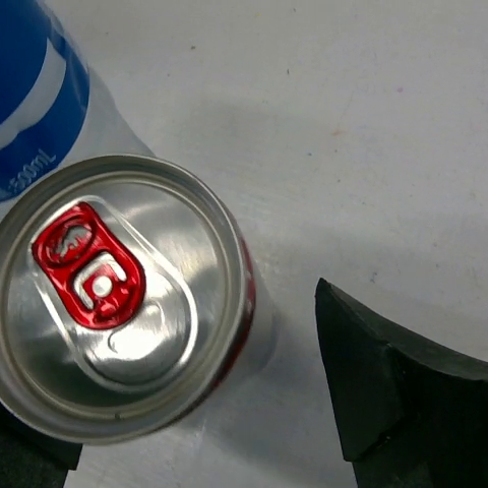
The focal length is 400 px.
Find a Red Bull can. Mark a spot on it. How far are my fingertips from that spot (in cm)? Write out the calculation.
Where the fingertips would meet: pixel (214, 291), depth ≈ 14.9 cm
Red Bull can: pixel (120, 297), depth ≈ 7.4 cm
Forward = object depth - fingertip depth = 7.4 - 14.9 = -7.5 cm
Right of the fingertips ≈ -1.5 cm
Down from the fingertips ≈ -0.8 cm
Straight-line distance = √(forward² + right² + down²) = √((-7.5)² + (-1.5)² + (-0.8)²) = 7.7 cm
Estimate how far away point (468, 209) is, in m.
0.191
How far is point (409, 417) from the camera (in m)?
0.070
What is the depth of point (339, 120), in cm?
21.5
